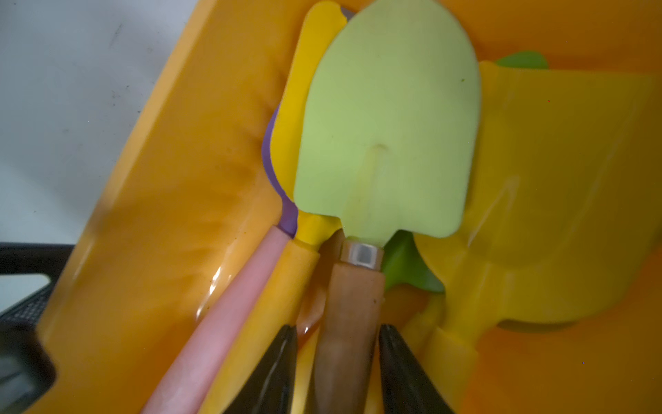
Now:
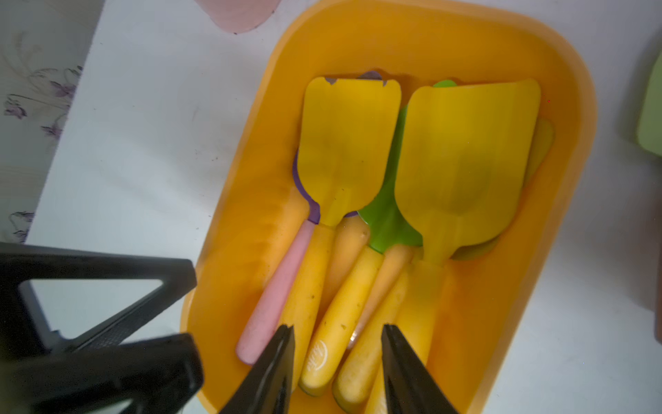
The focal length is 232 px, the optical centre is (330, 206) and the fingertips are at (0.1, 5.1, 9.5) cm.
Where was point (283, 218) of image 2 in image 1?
[241, 214]
